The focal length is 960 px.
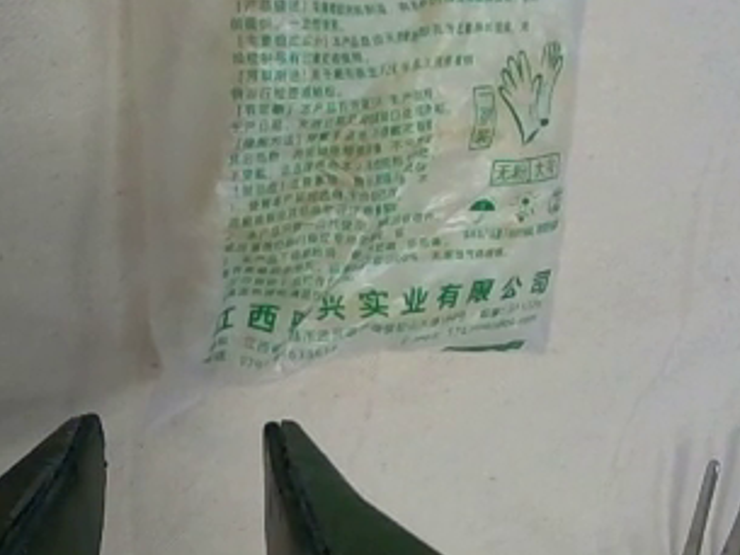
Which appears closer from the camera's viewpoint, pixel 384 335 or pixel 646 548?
pixel 384 335

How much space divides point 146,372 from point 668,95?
0.421 feet

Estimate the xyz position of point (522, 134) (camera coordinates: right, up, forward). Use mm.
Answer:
(26, 25, 175)

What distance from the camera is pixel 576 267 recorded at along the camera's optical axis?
8.73 inches

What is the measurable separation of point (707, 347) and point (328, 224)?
137mm

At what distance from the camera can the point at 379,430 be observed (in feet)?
0.672

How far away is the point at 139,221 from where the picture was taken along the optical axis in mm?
159

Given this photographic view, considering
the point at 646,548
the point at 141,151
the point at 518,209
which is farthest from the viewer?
the point at 646,548

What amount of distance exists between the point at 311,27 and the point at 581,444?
0.451 feet

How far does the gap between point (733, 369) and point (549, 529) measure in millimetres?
67

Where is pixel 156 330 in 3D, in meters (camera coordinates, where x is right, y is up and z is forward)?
(-0.037, -0.009, 0.163)

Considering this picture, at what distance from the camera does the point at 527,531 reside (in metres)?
0.242

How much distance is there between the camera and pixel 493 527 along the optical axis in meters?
0.235

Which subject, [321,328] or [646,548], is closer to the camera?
[321,328]

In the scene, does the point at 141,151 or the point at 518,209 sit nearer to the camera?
the point at 141,151

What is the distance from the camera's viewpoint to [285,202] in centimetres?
15.3

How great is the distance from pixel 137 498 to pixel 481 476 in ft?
0.283

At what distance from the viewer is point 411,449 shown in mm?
211

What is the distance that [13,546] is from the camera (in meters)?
0.086

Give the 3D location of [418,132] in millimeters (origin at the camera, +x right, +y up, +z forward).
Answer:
(7, 24, 162)

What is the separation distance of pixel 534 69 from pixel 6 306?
99 mm

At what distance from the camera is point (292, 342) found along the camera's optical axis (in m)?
0.167

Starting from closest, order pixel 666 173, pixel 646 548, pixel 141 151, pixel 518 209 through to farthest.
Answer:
pixel 141 151
pixel 518 209
pixel 666 173
pixel 646 548
